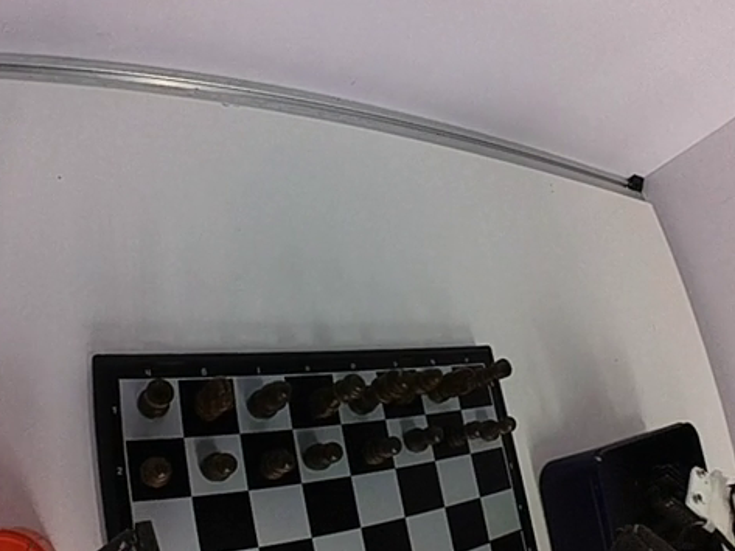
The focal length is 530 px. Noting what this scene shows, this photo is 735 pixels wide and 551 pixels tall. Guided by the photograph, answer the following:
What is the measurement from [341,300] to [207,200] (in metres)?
0.115

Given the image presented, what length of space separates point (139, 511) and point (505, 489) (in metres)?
0.245

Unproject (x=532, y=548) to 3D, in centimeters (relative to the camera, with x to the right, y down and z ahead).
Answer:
(11.9, 19.8, 33.5)

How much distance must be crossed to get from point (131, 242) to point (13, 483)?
160mm

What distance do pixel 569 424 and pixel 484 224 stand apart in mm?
198

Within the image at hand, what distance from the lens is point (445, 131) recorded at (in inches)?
21.34

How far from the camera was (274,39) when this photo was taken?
15.81 inches

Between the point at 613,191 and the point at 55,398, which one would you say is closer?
the point at 55,398

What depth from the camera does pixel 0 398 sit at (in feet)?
0.754

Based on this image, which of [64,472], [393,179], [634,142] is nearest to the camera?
[64,472]

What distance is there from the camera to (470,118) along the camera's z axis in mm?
552

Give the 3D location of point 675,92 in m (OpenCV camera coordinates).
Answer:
(0.377, -0.231, 0.552)

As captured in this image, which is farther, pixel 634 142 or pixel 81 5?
pixel 634 142

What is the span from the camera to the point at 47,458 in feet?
0.754

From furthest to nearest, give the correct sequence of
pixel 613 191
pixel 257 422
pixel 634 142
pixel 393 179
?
pixel 613 191
pixel 634 142
pixel 393 179
pixel 257 422

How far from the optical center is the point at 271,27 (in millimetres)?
389

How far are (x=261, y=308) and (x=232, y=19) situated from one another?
8.95 inches

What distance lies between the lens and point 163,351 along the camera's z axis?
0.289 meters

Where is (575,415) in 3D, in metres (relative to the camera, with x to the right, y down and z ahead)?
(0.186, 0.124, 0.437)

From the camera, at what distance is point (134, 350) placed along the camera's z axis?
0.919 feet

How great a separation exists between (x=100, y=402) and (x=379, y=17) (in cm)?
35.2

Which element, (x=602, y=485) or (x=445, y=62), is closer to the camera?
(x=602, y=485)

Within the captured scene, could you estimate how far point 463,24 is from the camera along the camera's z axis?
1.384 feet
